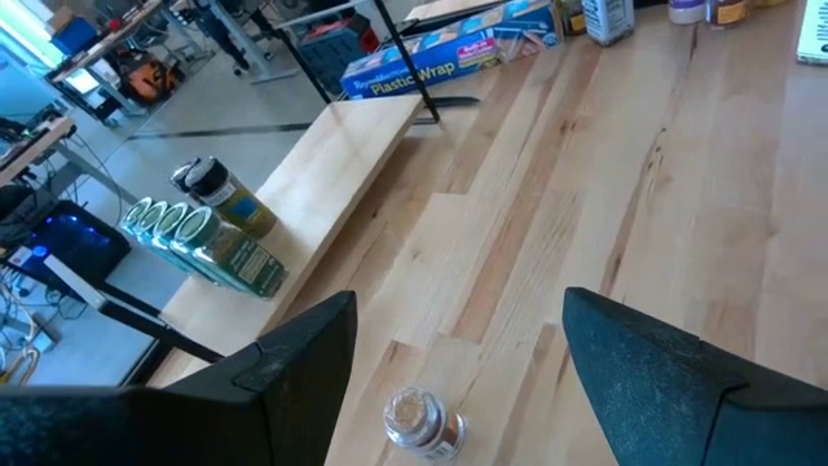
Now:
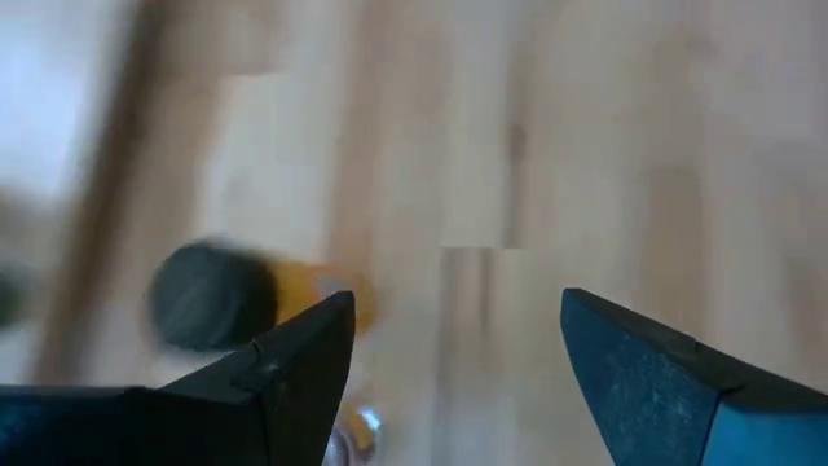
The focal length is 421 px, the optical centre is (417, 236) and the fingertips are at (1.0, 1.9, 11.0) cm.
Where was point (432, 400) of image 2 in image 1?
[505, 427]
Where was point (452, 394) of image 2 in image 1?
[520, 427]
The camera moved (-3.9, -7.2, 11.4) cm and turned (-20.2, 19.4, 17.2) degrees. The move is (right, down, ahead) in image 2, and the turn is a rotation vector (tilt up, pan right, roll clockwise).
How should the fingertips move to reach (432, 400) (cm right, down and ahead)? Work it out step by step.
In image 1: (505, 427)
Lens distortion: small
With the camera's turn undone = (505, 427) rotated by (20.2, -19.4, -17.2) degrees = (386, 255)
Shift in y = 255 - 400 = -145 px
Pixels from centre = 255 - 236 = 19 px
Depth = (focal length * move down - pixels from centre * move ahead) / shift = (421 * (-7.2) - 19 * 11.4) / (-145) = (-3031.2 - 216.6) / (-145) = -3247.8 / (-145) = 22.4 cm
Right of the camera = (x - centre x) * depth / focal length = (432 - 417) * 22.4 / 421 = 0.8 cm
Down from the camera = (y - centre y) * depth / focal length = (400 - 236) * 22.4 / 421 = 8.7 cm
From the fingertips = (right, down, depth) - fingertips = (0.8, 8.7, 22.4) - (1.0, 1.9, 11.0) = (-0.2, 6.8, 11.4) cm
Would the fingertips close on that exact spot? no
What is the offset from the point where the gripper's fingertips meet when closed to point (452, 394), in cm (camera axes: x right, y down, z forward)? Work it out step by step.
In image 1: (520, 427)
Lens distortion: small
With the camera's turn undone = (520, 427) rotated by (20.2, -19.4, -17.2) degrees = (399, 250)
Shift in y = 250 - 394 = -144 px
Pixels from centre = 250 - 236 = 14 px
Depth = (focal length * move down - pixels from centre * move ahead) / shift = (421 * (-7.2) - 14 * 11.4) / (-144) = (-3031.2 - 159.6) / (-144) = -3190.8 / (-144) = 22.2 cm
Right of the camera = (x - centre x) * depth / focal length = (452 - 417) * 22.2 / 421 = 1.8 cm
Down from the camera = (y - centre y) * depth / focal length = (394 - 236) * 22.2 / 421 = 8.3 cm
From the fingertips = (right, down, depth) - fingertips = (1.8, 8.3, 22.2) - (1.0, 1.9, 11.0) = (0.8, 6.4, 11.2) cm
Would the fingertips close on that exact spot? no
